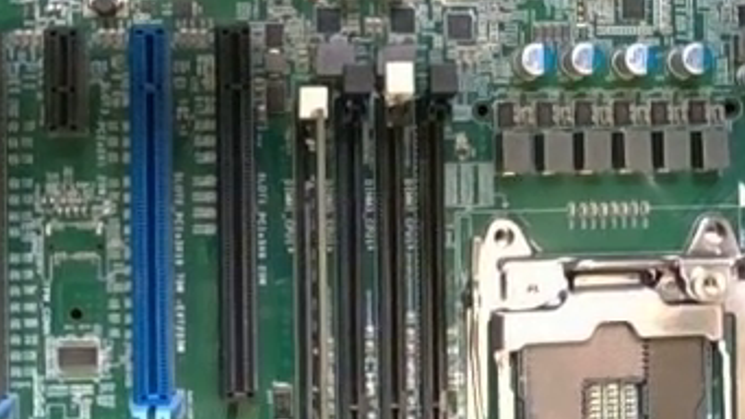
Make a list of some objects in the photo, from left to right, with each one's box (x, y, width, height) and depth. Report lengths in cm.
- black RAM slot: [44, 28, 46, 107]; 20.4 cm
- black RAM slot: [214, 24, 44, 378]; 20.8 cm
- silver cylindrical capacitor: [666, 41, 42, 40]; 21.5 cm

